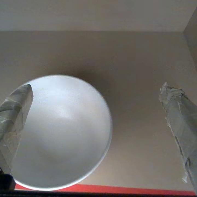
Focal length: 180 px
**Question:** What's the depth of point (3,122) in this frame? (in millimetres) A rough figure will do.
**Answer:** 85 millimetres

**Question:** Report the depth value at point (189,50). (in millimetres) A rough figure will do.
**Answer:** 302 millimetres

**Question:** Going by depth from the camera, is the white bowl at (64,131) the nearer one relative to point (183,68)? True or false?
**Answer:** true

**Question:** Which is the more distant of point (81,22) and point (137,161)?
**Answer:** point (81,22)

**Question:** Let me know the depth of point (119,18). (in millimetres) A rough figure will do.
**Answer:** 305 millimetres

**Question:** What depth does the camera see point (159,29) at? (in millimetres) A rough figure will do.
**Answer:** 322 millimetres

